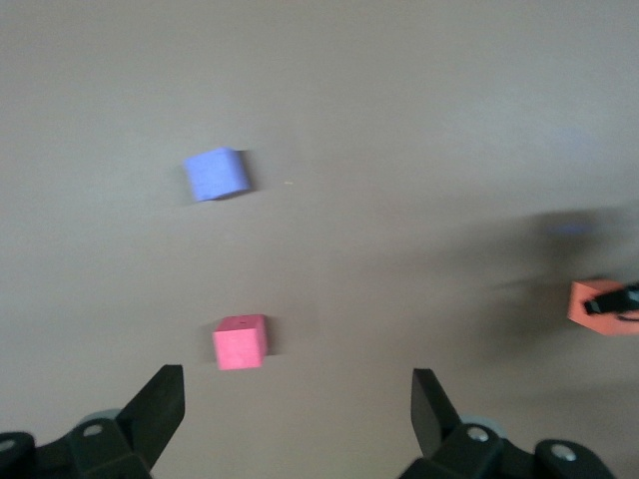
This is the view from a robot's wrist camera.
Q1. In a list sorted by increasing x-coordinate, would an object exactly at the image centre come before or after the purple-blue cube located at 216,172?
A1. After

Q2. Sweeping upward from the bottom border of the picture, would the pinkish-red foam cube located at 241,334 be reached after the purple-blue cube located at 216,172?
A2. No

